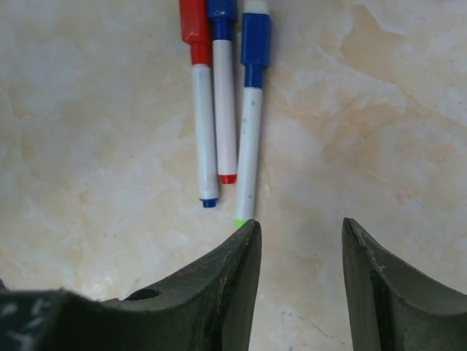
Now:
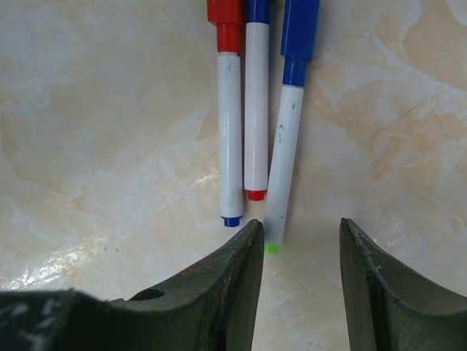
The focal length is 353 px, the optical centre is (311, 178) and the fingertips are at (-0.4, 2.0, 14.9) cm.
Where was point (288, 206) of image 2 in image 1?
[255, 187]
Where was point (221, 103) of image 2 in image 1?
[196, 105]
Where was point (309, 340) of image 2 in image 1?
[282, 310]
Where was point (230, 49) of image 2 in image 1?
[201, 62]
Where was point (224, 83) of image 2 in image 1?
[197, 89]
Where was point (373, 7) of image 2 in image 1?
[313, 23]
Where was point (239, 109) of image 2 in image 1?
[211, 110]
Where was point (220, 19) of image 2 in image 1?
[191, 39]
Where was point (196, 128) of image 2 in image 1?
[178, 128]
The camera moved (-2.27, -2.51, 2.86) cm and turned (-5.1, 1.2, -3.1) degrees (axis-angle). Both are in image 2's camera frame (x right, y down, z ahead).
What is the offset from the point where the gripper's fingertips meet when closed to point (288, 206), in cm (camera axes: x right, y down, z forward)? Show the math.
Same point in image 1: (255, 187)
Lens distortion: small
With the camera's turn undone = (255, 187) rotated by (5.1, -1.2, 3.1) degrees = (248, 152)
Parallax in y = 152 - 206 = -54 px
Pixels from centre = 152 - 178 = -26 px
Depth = (focal length * move down - pixels from centre * move ahead) / parallax = (353 * (-2.51) - (-26) * 2.86) / (-54) = (-886.03 - (-74.36)) / (-54) = -811.67 / (-54) = 15.0 cm
Right of the camera = (x - centre x) * depth / focal length = (288 - 311) * 15.0 / 353 = -1.0 cm
Down from the camera = (y - centre y) * depth / focal length = (206 - 178) * 15.0 / 353 = 1.2 cm
From the fingertips = (right, down, depth) - fingertips = (-1.0, 1.2, 15.0) - (-0.4, 2.0, 14.9) = (-0.6, -0.8, 0.1) cm
Between the fingers? maybe
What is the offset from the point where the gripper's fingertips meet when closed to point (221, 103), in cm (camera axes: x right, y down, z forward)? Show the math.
Same point in image 1: (196, 105)
Lens distortion: small
With the camera's turn undone = (196, 105) rotated by (5.1, -1.2, 3.1) degrees = (190, 64)
Parallax in y = 64 - 103 = -39 px
Pixels from centre = 64 - 178 = -114 px
Depth = (focal length * move down - pixels from centre * move ahead) / parallax = (353 * (-2.51) - (-114) * 2.86) / (-39) = (-886.03 - (-326.04)) / (-39) = -559.99 / (-39) = 14.4 cm
Right of the camera = (x - centre x) * depth / focal length = (221 - 311) * 14.4 / 353 = -3.7 cm
Down from the camera = (y - centre y) * depth / focal length = (103 - 178) * 14.4 / 353 = -3.1 cm
From the fingertips = (right, down, depth) - fingertips = (-3.7, -3.1, 14.4) - (-0.4, 2.0, 14.9) = (-3.3, -5.1, -0.5) cm
Between the fingers? no
